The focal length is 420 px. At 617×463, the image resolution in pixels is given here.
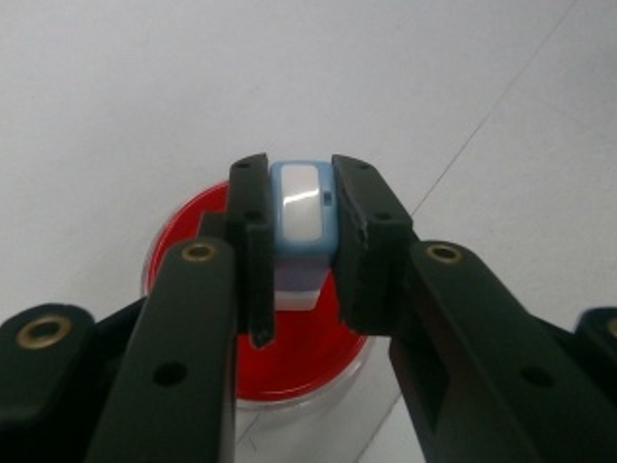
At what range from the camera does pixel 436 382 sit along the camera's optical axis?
7.6 cm

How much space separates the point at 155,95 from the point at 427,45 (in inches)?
5.19

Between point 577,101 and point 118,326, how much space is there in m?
0.220

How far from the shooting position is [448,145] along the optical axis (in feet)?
0.605

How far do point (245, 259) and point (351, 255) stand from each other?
0.023m

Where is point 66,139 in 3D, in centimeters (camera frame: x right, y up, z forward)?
(-9.9, 3.7, 16.1)

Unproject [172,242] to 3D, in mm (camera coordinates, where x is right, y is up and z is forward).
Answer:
(-45, -4, 135)

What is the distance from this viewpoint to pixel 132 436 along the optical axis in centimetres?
4.4

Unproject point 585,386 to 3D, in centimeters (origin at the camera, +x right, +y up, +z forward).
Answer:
(3.4, -1.9, 5.5)

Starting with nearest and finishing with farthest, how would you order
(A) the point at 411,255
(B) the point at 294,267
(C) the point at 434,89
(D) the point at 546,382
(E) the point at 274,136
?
1. (D) the point at 546,382
2. (A) the point at 411,255
3. (B) the point at 294,267
4. (E) the point at 274,136
5. (C) the point at 434,89

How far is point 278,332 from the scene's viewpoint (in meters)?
0.130

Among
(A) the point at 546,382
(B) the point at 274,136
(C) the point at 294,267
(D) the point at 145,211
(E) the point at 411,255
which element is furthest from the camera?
(B) the point at 274,136

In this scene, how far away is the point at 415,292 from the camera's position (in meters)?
0.078

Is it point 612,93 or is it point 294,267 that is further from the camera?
point 612,93

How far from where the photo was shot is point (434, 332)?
0.070m

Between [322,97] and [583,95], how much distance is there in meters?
0.123

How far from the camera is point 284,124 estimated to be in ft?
0.585

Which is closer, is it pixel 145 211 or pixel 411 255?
pixel 411 255

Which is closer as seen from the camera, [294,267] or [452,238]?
[294,267]

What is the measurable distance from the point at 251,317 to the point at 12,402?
0.050 metres

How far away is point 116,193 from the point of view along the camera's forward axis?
6.08 inches

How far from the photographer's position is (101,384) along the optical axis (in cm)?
6.3

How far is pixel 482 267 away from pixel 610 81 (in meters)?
0.189
